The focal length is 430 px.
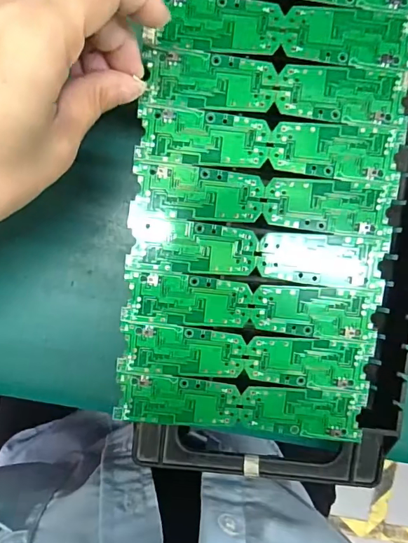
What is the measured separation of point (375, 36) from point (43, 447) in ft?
1.336

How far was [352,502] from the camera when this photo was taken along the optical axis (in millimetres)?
1066

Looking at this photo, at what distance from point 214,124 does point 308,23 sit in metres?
0.062

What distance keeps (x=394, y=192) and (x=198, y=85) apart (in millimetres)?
106

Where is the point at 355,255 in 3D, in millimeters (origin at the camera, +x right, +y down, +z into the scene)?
(74, -7, 214)

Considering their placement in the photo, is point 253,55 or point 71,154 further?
point 253,55

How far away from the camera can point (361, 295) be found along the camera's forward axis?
21.6 centimetres

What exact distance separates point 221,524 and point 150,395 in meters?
0.069

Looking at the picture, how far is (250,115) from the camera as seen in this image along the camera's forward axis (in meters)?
0.211

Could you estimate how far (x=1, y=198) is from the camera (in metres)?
0.154

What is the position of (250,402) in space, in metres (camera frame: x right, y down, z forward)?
(0.024, 0.067, 0.218)

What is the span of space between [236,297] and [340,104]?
103 mm

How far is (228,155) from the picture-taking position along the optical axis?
0.211 metres

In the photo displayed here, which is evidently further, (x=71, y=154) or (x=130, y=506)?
(x=130, y=506)

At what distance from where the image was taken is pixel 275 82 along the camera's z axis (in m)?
0.210

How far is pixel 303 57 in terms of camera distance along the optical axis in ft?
0.689

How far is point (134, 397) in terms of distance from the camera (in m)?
0.214

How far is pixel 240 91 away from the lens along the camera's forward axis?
0.687 ft

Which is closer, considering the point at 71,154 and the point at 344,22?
the point at 71,154

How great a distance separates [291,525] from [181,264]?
141 millimetres

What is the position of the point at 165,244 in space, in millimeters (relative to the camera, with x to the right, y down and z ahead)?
(-19, -13, 211)
